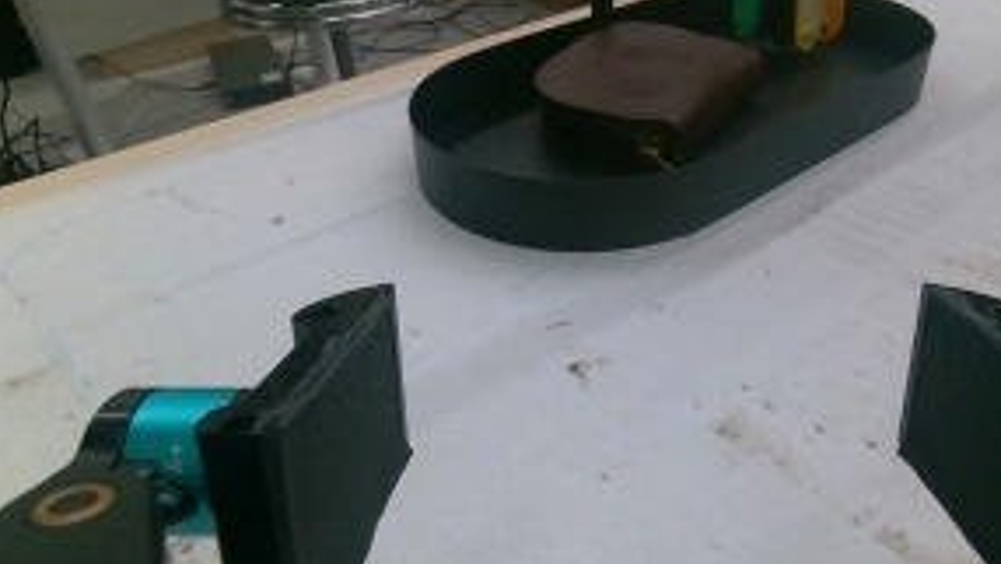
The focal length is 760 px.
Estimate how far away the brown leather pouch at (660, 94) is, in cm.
37.5
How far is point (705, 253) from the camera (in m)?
0.288
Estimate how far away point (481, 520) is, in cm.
19.5
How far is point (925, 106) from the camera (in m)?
0.389
